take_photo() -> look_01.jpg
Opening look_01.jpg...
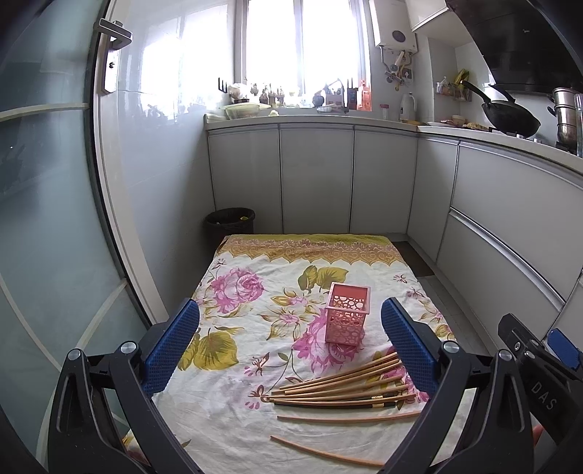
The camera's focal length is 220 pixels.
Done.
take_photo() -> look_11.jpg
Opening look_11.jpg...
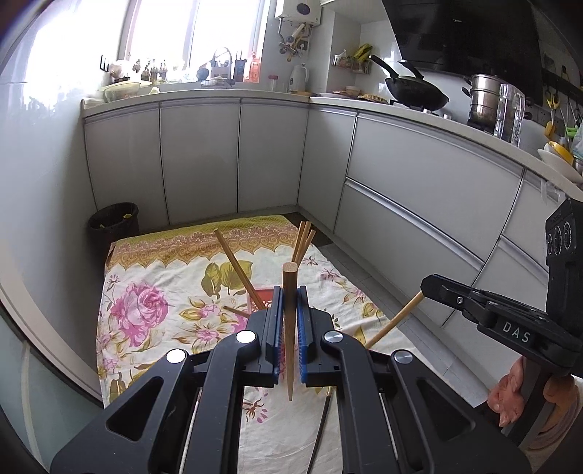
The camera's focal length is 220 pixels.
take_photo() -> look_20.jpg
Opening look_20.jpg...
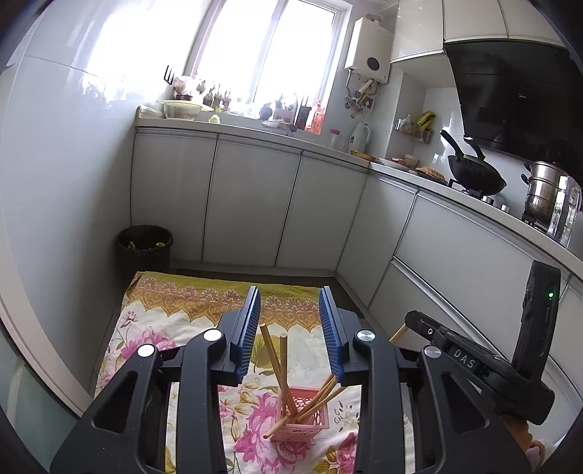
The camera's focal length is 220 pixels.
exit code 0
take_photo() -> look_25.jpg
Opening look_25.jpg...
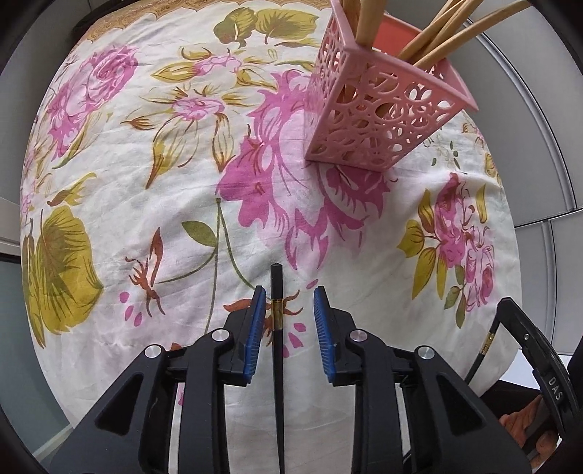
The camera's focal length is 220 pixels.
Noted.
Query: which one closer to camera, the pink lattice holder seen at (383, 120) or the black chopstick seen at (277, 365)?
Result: pink lattice holder
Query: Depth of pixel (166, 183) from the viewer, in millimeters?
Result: 137
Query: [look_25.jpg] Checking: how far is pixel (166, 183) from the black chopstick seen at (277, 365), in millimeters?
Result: 144
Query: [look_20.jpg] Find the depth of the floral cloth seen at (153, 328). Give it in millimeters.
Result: 410
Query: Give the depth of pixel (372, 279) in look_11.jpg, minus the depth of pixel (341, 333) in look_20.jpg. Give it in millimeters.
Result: 977
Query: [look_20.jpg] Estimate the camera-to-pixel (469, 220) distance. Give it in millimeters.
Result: 600
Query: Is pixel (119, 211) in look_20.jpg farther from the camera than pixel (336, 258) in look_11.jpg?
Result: no
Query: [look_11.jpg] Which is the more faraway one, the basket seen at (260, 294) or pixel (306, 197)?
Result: pixel (306, 197)
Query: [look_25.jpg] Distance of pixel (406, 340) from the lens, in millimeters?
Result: 149
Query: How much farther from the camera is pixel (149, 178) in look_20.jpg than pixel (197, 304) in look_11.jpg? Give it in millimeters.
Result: 418
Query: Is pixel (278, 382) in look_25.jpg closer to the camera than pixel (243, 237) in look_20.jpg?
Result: yes
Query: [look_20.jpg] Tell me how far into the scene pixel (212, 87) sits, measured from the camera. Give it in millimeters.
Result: 1220
